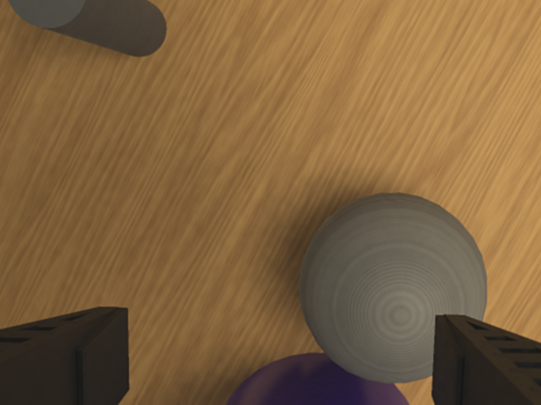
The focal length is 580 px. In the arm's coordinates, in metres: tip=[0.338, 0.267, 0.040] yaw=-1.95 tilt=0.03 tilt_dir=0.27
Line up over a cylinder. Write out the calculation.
Cylinder: pixel (84, 5)
Spot straight below the gripper: (308, 260)
Error right in the picture ≈ -0.063 m
Error up in the picture ≈ 0.077 m
Picture right, in the arm's axes = (cos(yaw), sin(yaw)) = (cos(-1.95), sin(-1.95)) = (-0.370, -0.929)
Picture up, in the arm's axes = (-sin(yaw), cos(yaw)) = (0.929, -0.370)
Move = error right × picture right + error up × picture up = -0.063 × (-0.370, -0.929) + 0.077 × (0.929, -0.370) = (0.095, 0.030) m
Target = tip + move = (0.338, 0.267) + (0.095, 0.030) = (0.433, 0.297) m
Distance to move = √(0.095² + 0.030²) = 0.100 m
Lined up before moving (within 0.02 m)? 0.100 ≥ 0.02, so no
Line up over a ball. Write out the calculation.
Ball: pixel (389, 284)
Spot straight below the gripper: (308, 260)
Error right in the picture ≈ 0.025 m
Error up in the picture ≈ -0.002 m
Picture right, in the arm's axes = (cos(yaw), sin(yaw)) = (cos(-1.95), sin(-1.95)) = (-0.370, -0.929)
Picture up, in the arm's axes = (-sin(yaw), cos(yaw)) = (0.929, -0.370)
Move = error right × picture right + error up × picture up = 0.025 × (-0.370, -0.929) + (-0.002) × (0.929, -0.370) = (-0.011, -0.022) m
Target = tip + move = (0.338, 0.267) + (-0.011, -0.022) = (0.327, 0.245) m
Distance to move = √((-0.011)² + (-0.022)²) = 0.025 m
Lined up before moving (within 0.02 m)? 0.025 ≥ 0.02, so no
